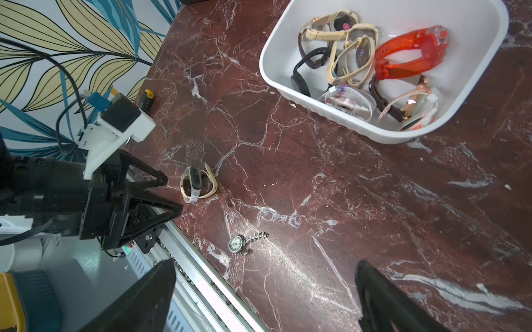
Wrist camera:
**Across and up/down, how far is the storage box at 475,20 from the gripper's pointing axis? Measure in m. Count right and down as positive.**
[0.221, -0.125]

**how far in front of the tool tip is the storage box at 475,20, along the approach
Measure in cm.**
17.5

